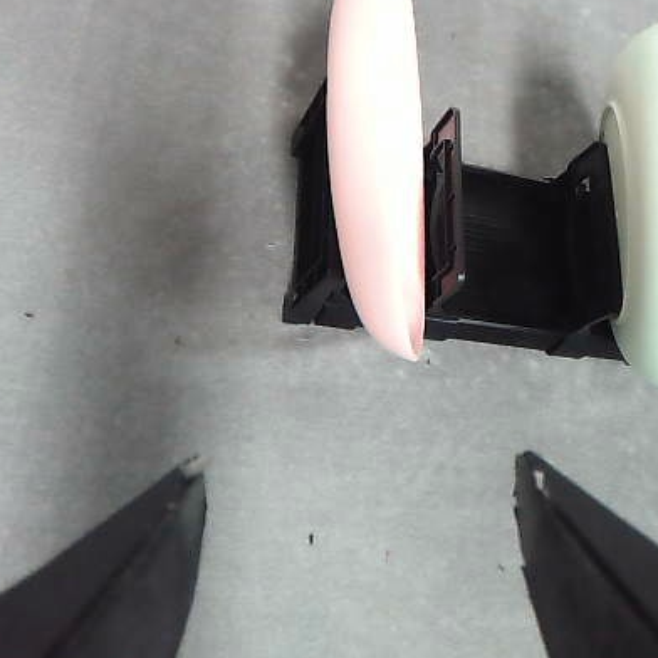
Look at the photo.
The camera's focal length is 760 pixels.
To get the pink plate near column 378, row 145 straight ahead of the gripper, up or down in its camera view? up
How much reach is still needed along the approach axis to get level with the pink plate near column 378, row 145? Measure in millimeters. 180
Gripper needs to go left or right to reach the rack near column 501, row 252? right
Estimate the left/right move needed to align the gripper with the pink plate near column 378, row 145. Measure in millimeters. Count right as positive. 5
Depth to the rack near column 501, row 252, please. Measure in millimeters. 482
